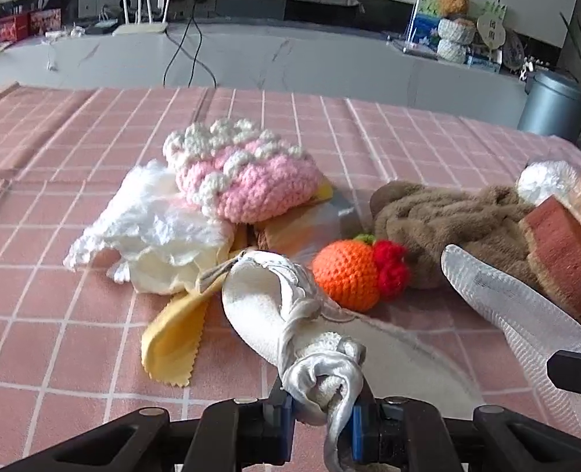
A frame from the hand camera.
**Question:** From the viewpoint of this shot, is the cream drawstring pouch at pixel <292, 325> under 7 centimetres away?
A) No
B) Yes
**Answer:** A

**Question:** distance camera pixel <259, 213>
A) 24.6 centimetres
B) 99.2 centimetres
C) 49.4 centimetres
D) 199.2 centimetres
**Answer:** A

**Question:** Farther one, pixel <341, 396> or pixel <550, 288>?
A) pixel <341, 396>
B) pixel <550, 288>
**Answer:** B

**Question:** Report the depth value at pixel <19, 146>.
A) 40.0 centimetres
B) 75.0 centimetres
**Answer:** A

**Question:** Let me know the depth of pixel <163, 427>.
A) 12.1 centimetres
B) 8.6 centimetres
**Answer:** B

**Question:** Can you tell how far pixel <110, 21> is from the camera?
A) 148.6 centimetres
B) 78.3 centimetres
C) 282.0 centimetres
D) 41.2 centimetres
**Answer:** A

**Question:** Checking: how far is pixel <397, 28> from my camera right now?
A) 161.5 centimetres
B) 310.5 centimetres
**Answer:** A

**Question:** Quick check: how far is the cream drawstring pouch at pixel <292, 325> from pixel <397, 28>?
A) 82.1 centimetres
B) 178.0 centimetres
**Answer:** B

